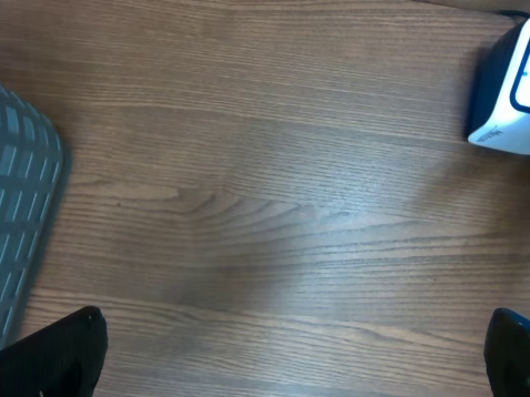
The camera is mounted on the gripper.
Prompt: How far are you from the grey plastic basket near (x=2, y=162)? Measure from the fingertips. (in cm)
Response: Right now, the grey plastic basket near (x=2, y=162) is 28.8 cm from the gripper tips.

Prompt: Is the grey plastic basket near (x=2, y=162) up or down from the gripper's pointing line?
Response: In the gripper's frame, the vertical direction toward the grey plastic basket near (x=2, y=162) is down.

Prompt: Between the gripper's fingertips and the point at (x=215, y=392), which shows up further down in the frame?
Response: In the frame, the point at (x=215, y=392) appears further down.

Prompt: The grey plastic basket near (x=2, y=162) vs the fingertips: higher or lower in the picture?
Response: The grey plastic basket near (x=2, y=162) is higher in the picture.

